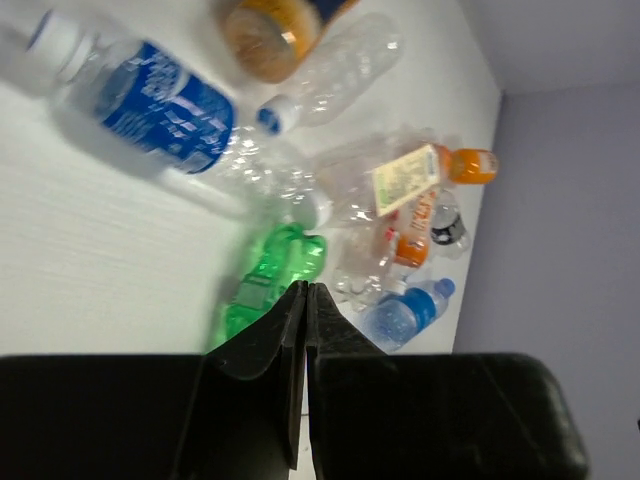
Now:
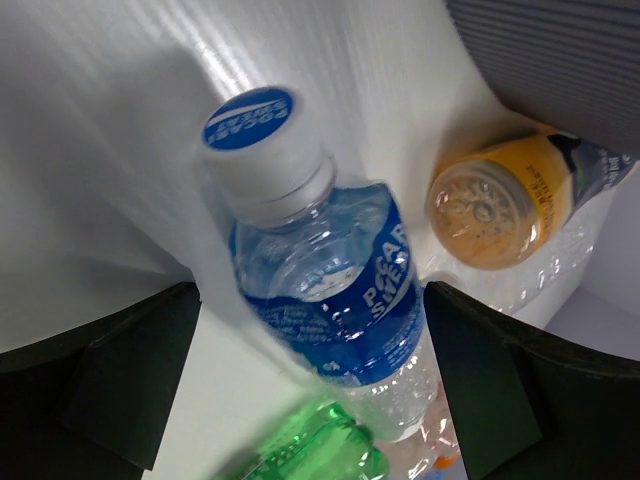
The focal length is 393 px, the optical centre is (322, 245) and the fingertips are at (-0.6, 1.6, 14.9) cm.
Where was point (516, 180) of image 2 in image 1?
[260, 11]
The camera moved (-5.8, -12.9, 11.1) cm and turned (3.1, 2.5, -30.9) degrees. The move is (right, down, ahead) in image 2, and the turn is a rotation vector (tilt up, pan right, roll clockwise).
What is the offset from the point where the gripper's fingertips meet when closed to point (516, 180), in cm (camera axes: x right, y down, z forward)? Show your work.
In image 1: (260, 11)
Lens distortion: small
Corrected for the turn = (260, 11) rotated by (-3.1, -2.5, 30.9) degrees = (365, 35)
Parallax in x = 365 - 516 = -151 px
Pixels from centre = 365 - 322 = 43 px
Depth = (focal length * move right - pixels from centre * move ahead) / parallax = (393 * (-5.8) - 43 * 11.1) / (-151) = (-2279.4 - 477.3) / (-151) = -2756.7 / (-151) = 18.3 cm
Right of the camera = (x - centre x) * depth / focal length = (516 - 322) * 18.3 / 393 = 9.0 cm
Down from the camera = (y - centre y) * depth / focal length = (180 - 245) * 18.3 / 393 = -3.0 cm
From the fingertips = (right, down, depth) - fingertips = (9.0, -3.0, 18.3) - (-0.6, 1.6, 14.9) = (9.6, -4.6, 3.4) cm
Would the fingertips close on that exact spot? no
